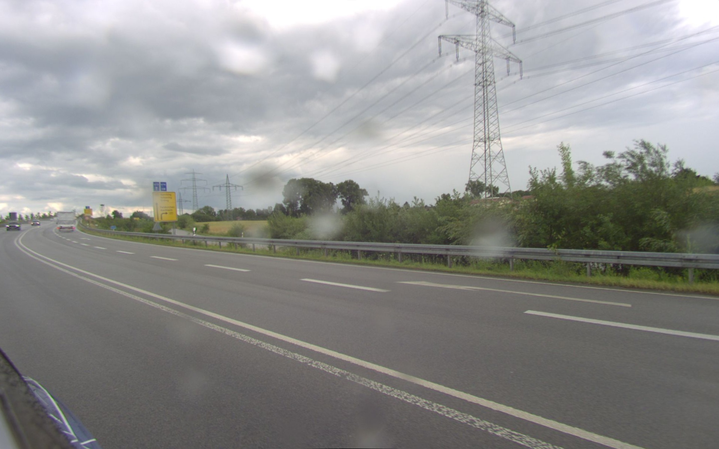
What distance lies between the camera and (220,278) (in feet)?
35.9

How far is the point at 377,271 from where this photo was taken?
1212 cm

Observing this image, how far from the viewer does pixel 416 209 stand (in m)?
20.2

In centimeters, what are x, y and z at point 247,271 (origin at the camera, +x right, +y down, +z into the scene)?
(-359, 157, 1259)

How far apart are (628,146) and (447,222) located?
23.7 feet

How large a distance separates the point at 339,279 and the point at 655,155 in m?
12.5

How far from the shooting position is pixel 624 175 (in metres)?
14.1

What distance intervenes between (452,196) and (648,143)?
812 cm

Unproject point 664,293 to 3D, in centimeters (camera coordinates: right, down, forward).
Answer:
(650, 143, 783)

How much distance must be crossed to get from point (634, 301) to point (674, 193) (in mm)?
9234

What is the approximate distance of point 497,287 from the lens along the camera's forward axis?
28.4 feet

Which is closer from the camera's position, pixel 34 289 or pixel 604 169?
pixel 34 289

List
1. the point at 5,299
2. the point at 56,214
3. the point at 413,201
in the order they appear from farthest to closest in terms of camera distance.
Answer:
the point at 56,214, the point at 413,201, the point at 5,299

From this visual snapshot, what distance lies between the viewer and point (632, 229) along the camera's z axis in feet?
42.3

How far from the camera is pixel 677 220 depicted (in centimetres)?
1176

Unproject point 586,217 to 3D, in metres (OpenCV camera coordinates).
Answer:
(8.47, -0.22, 13.59)

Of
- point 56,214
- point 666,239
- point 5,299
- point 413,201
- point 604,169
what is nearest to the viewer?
point 5,299

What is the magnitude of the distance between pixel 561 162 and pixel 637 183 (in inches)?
120

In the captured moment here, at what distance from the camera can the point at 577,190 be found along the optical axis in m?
13.8

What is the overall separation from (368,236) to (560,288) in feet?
42.3

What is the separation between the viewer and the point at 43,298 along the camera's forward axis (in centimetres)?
803

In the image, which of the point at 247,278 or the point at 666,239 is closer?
the point at 247,278
